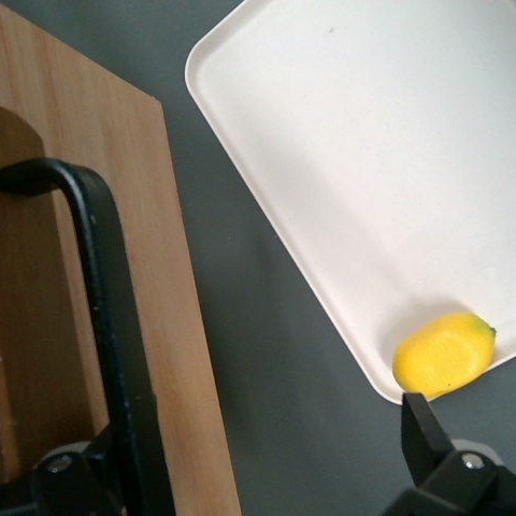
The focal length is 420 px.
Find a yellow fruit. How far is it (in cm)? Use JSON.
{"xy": [448, 354], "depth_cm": 30.8}
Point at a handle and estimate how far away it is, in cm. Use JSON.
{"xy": [138, 446], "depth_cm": 11.2}
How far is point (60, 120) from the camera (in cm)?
16.8
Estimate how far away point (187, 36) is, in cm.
40.5
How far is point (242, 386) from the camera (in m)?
0.406
